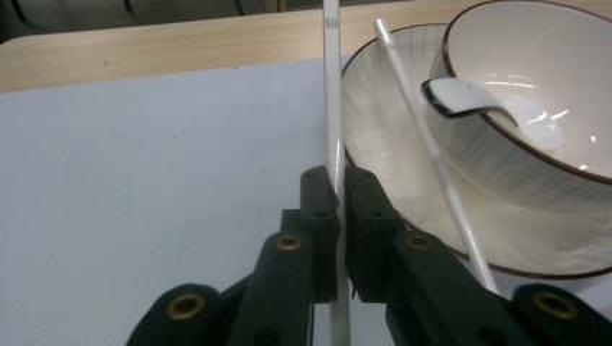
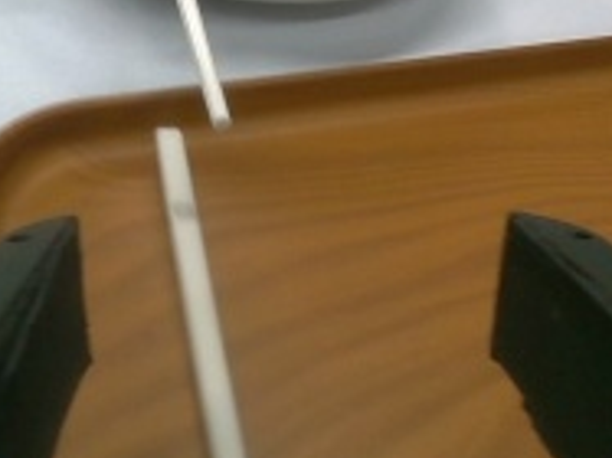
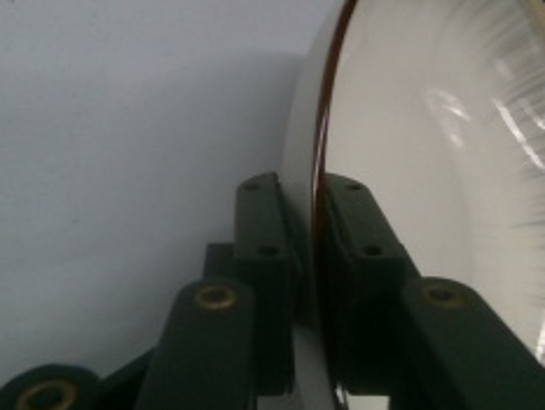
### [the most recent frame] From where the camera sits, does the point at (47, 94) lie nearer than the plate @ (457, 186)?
yes

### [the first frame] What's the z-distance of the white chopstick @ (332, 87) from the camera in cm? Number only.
10

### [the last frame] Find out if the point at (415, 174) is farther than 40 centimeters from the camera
no

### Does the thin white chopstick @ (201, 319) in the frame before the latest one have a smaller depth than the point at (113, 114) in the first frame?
yes

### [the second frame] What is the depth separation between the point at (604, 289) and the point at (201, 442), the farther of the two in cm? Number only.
5

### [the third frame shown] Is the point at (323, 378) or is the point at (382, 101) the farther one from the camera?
point at (382, 101)

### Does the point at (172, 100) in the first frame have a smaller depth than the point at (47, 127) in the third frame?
no

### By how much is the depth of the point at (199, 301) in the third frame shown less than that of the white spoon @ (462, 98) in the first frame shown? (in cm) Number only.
4

